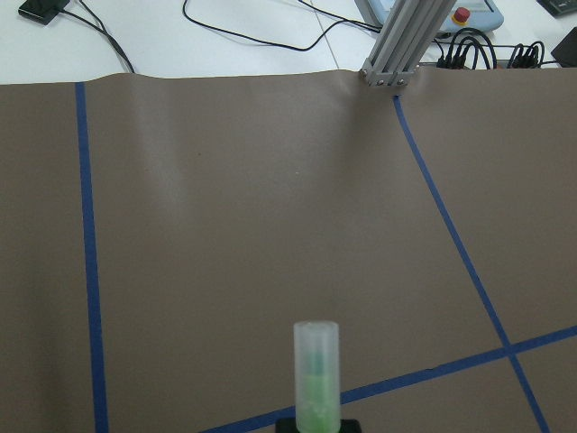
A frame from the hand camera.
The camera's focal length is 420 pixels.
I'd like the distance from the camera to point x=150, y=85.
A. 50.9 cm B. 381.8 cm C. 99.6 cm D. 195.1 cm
A
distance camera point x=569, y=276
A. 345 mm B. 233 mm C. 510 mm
C
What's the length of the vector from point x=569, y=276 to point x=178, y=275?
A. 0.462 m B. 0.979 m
A
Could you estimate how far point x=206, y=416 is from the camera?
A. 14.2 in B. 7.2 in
A
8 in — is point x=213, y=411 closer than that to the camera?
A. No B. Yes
A
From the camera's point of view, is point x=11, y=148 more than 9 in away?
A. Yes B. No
A
